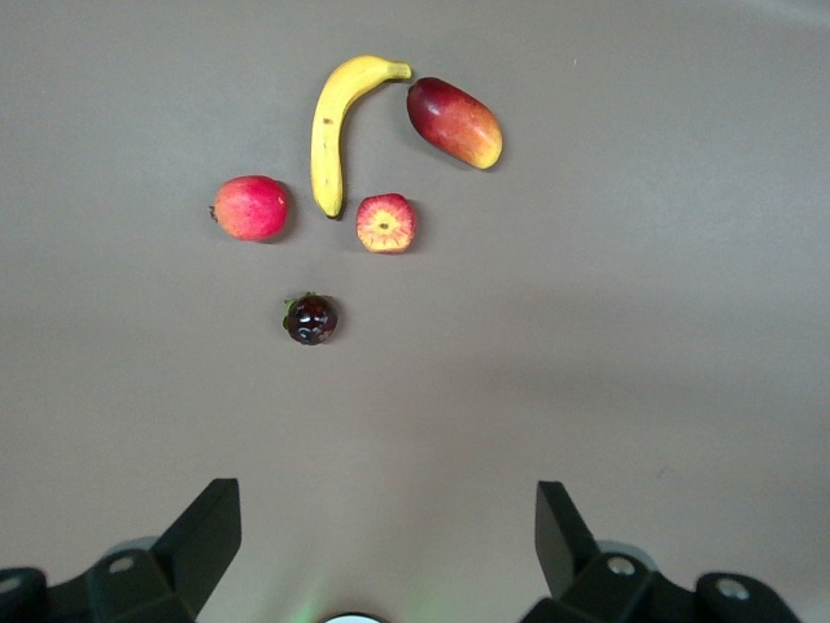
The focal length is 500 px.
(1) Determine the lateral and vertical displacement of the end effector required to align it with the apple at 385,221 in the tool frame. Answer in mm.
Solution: left by 27 / up by 132
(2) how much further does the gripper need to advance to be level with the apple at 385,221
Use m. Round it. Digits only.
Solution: 0.40
